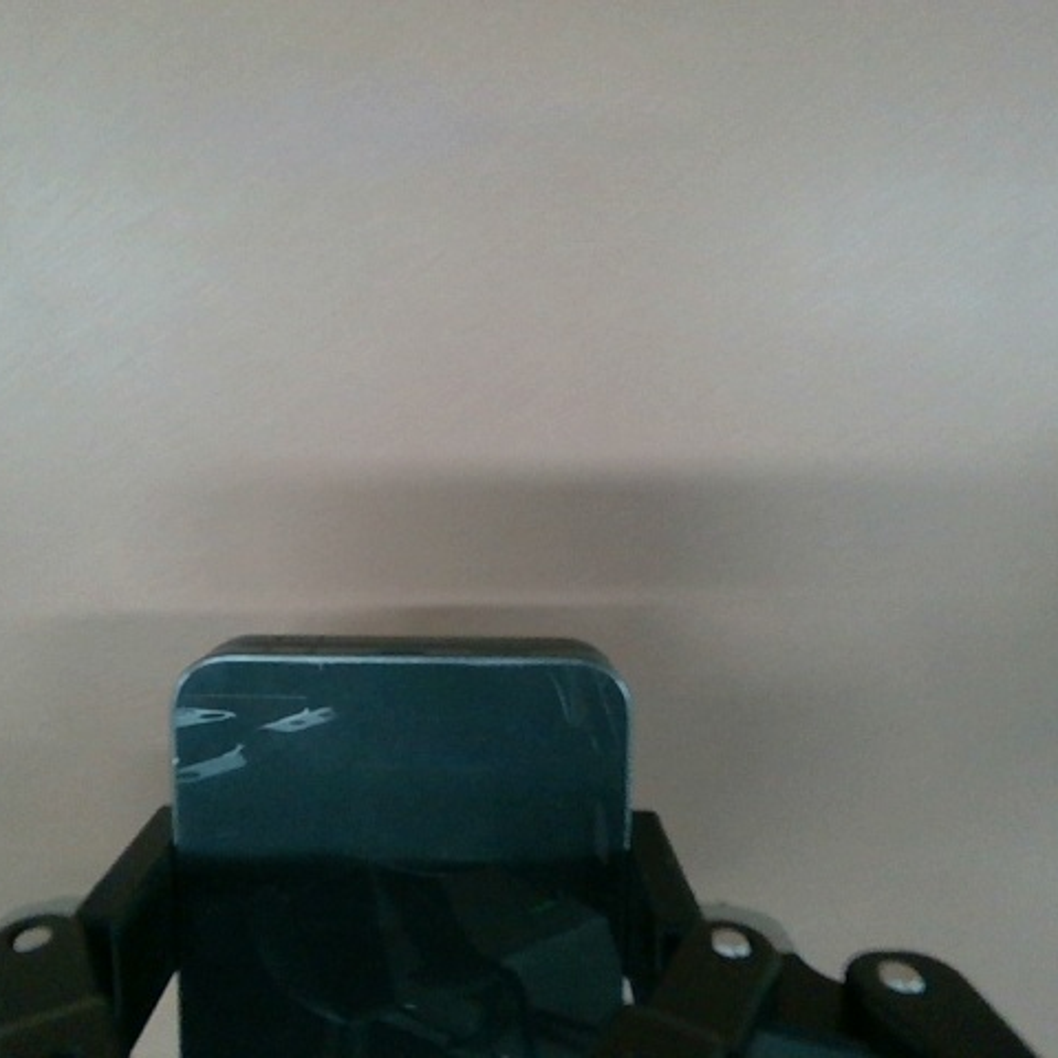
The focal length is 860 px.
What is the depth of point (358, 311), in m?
0.198
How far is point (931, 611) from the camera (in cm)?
22.5
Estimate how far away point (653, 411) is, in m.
0.209
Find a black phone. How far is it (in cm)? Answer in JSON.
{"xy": [404, 752], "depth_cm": 13.5}
